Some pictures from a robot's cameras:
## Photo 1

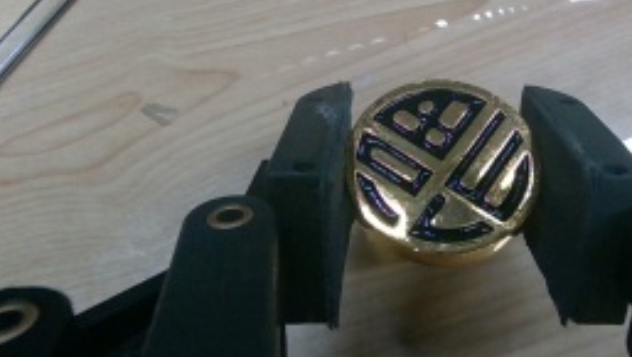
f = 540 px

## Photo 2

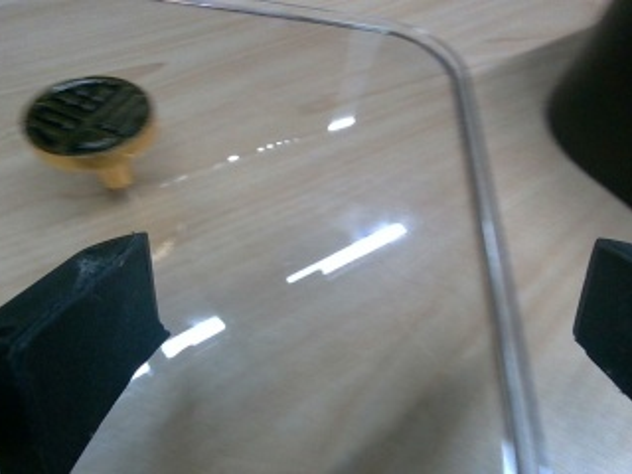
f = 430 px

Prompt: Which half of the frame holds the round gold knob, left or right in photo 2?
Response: left

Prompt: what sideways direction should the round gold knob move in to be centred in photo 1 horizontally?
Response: left

